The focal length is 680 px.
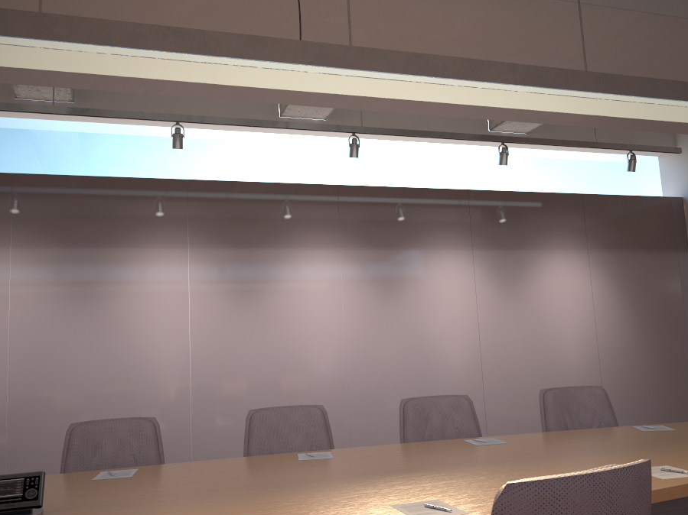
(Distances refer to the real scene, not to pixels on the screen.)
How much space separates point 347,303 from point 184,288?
5.45 feet

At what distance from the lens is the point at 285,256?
6904 millimetres

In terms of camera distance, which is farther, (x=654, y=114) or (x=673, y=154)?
(x=673, y=154)

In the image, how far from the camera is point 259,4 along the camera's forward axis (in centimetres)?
360

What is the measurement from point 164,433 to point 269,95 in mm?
3330

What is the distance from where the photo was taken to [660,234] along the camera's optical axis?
27.8 feet

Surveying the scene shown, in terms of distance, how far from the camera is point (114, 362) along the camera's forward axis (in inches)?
246

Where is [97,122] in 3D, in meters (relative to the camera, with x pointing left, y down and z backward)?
(2.47, -1.36, -6.85)

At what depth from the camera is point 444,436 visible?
4.19 meters

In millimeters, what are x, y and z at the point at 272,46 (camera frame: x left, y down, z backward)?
(290, -863, -2768)

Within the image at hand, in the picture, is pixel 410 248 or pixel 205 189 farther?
pixel 410 248

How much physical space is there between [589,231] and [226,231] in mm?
4351

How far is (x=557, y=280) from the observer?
7.88m

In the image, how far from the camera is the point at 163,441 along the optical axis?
6.27m

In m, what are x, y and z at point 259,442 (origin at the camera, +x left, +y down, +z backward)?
(0.48, 1.07, -3.91)

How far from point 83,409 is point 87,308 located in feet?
2.96

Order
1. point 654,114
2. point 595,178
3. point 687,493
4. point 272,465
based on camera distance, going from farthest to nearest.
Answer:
point 595,178 > point 654,114 > point 272,465 > point 687,493

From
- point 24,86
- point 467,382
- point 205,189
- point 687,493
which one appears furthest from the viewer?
point 467,382

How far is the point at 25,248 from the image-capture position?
243 inches

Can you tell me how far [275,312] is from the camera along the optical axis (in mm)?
6784

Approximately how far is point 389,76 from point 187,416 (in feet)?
14.6

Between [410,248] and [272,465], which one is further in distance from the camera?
[410,248]

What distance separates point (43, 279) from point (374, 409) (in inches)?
134
